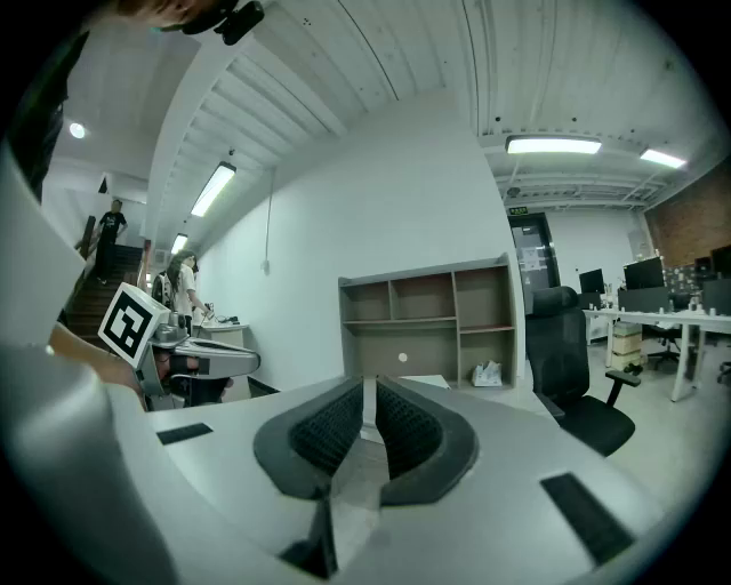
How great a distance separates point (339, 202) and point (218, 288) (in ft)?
8.118

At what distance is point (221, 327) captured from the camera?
47.87 inches

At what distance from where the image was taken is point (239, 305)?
1.885 meters

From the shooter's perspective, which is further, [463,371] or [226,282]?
[226,282]

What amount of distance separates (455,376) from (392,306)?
1.687 ft

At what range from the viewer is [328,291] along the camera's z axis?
1.227 meters

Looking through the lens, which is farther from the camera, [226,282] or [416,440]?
[226,282]

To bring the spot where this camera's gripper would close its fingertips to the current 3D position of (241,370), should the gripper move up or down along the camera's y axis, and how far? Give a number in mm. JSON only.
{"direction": "down", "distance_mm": 47}

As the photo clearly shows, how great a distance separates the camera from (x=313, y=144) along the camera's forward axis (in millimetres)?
1462

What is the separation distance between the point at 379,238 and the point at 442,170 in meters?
0.589

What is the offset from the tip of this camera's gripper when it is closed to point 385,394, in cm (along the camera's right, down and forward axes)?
(1.8, 0.3, -1.9)

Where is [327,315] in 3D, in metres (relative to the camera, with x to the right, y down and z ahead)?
(-0.282, 0.169, 1.221)

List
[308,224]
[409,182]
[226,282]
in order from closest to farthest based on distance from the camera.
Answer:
[409,182] < [308,224] < [226,282]

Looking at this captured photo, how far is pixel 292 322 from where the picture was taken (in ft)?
4.563

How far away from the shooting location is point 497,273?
2.461 feet

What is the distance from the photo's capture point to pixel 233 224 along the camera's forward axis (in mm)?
2169

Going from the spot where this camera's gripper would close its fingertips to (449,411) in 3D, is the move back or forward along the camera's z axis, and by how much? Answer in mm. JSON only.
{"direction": "back", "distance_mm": 48}

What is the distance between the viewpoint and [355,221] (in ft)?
3.784

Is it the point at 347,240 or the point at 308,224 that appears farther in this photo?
the point at 308,224

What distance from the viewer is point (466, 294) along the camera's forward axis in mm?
819

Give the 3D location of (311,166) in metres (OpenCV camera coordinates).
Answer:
(-0.540, -1.238, 1.433)

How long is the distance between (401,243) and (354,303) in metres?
0.474

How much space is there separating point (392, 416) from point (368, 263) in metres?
1.041

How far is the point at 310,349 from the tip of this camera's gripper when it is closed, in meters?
1.314

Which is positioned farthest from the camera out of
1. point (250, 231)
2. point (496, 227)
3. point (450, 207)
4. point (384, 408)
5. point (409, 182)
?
point (250, 231)

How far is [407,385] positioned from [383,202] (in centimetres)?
117.2

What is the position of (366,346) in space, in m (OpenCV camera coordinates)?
(-0.002, 0.343, 1.063)
